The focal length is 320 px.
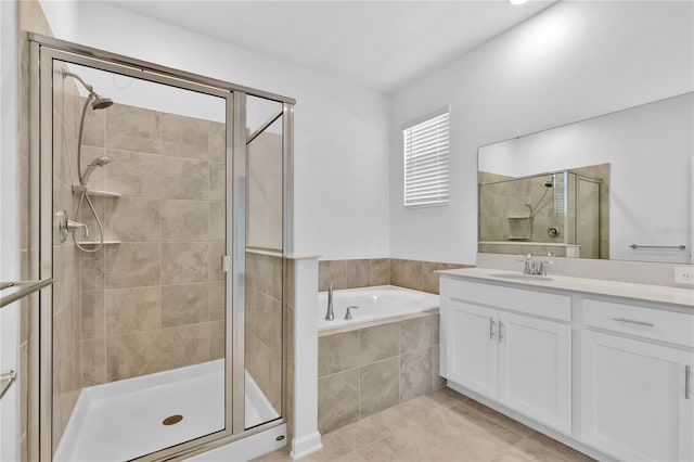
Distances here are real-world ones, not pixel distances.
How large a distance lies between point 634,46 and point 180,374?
3.57 metres

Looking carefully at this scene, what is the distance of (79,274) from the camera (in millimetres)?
1947

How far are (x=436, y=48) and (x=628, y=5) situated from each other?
1228 millimetres

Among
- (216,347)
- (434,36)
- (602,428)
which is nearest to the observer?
(602,428)

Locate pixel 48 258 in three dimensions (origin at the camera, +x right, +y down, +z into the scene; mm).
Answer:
(-1185, 110, 1256)

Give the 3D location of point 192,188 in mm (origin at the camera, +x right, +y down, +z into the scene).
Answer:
(-1141, -316, 2338)

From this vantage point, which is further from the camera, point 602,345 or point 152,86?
point 152,86

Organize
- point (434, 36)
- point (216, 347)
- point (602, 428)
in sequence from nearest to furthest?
point (602, 428), point (216, 347), point (434, 36)

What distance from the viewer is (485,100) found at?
2621mm

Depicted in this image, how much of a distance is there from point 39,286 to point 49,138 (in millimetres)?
782

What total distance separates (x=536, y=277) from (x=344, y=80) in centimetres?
248

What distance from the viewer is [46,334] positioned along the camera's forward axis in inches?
49.4

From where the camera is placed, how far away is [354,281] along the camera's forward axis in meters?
3.24

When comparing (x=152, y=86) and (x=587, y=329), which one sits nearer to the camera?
(x=587, y=329)

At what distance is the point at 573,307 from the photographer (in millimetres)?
1644

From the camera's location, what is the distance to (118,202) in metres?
2.15

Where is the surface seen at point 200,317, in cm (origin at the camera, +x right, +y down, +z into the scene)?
(-107, 63, 230)

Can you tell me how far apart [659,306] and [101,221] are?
308 cm

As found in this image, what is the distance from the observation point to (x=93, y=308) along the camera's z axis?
2.08 m

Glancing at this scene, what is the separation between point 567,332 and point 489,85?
6.42 ft

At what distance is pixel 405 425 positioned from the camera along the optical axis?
1932 mm

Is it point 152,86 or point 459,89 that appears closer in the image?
point 152,86

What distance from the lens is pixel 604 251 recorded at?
6.30 feet
